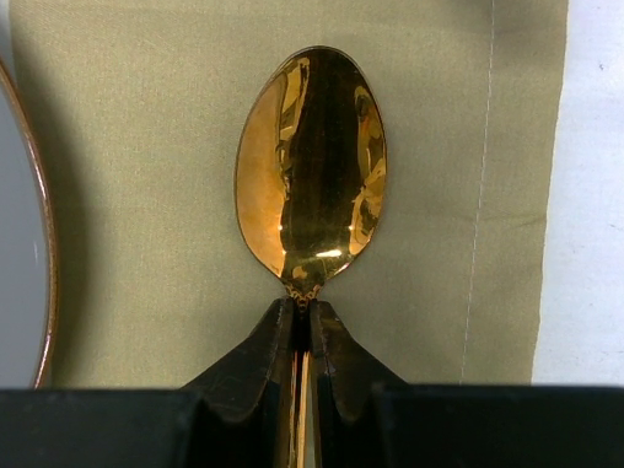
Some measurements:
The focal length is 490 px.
Query: Any idea how far the point at x=541, y=414 is from the shiny gold metal spoon at x=311, y=170?
Result: The actual distance between the point at x=541, y=414 and the shiny gold metal spoon at x=311, y=170 is close to 0.101 m.
Query: Is the shiny gold metal spoon at x=311, y=170 nearer than 0.07 m to the camera or not? Yes or no?
Result: No
Query: How far into the scene is the point at x=569, y=248, counting from the camera?
Result: Along the camera's viewing axis, the point at x=569, y=248 is 0.156 m out.
Query: How far is the point at x=597, y=307 from where the picture was taken?
Result: The depth of the point at x=597, y=307 is 0.159 m.
Query: How far does the camera sit from the point at x=401, y=100?
Result: From the viewpoint of this photo, the point at x=401, y=100 is 0.142 m away.
Query: So how far is the point at x=401, y=100 from the point at x=559, y=321?
Result: Straight-line distance, the point at x=401, y=100 to the point at x=559, y=321: 0.088 m.
